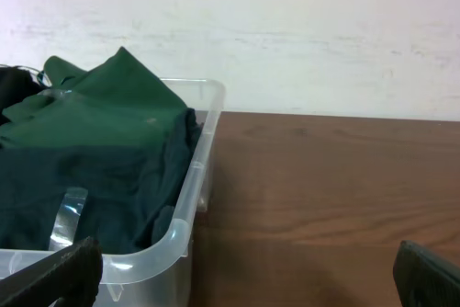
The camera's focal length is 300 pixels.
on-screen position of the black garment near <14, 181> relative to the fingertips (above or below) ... Above.
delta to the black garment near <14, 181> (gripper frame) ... 6.2 inches left; 1.1 inches down; 4.0 inches forward.
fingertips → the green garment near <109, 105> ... 10.0 inches.
